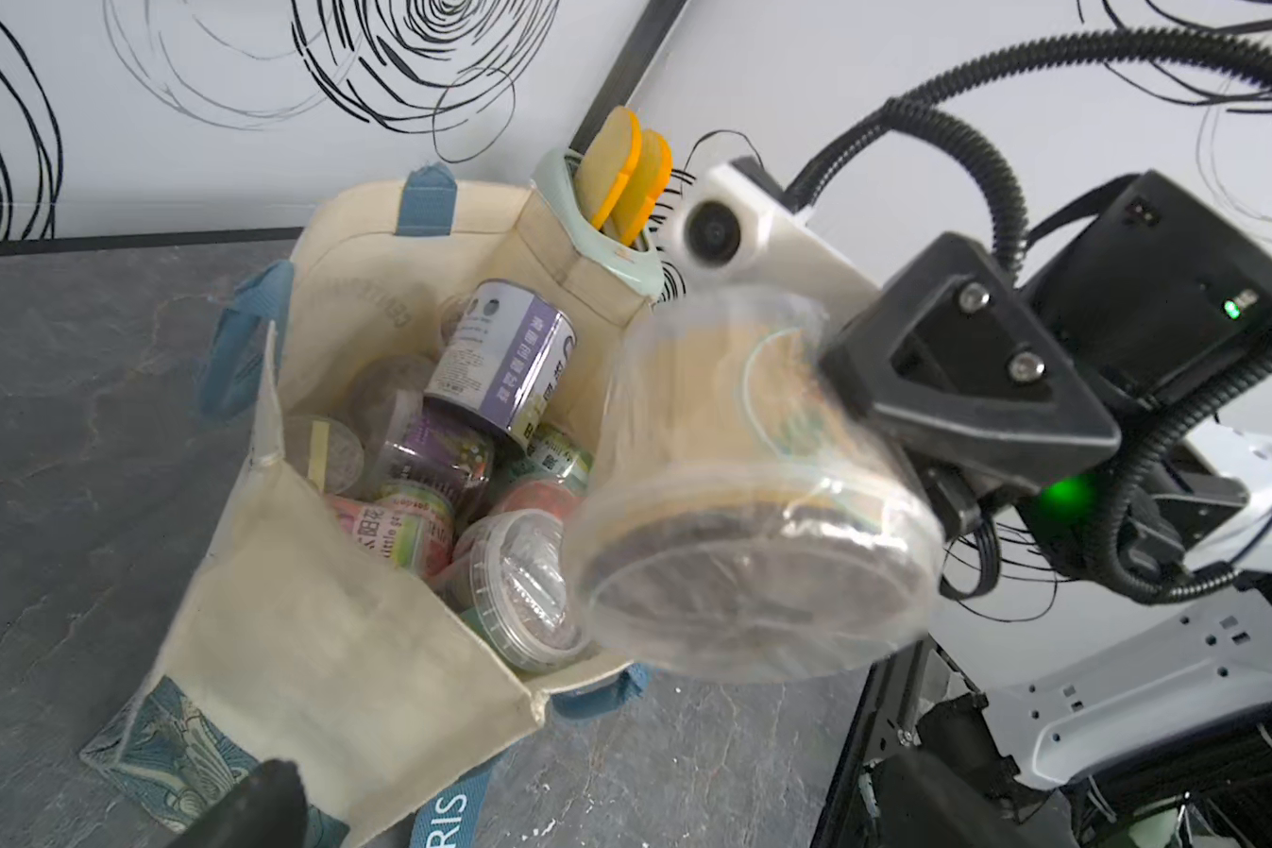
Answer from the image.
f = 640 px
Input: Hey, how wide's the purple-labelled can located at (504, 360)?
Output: about 7.1cm
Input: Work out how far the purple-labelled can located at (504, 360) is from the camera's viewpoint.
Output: about 38.2cm
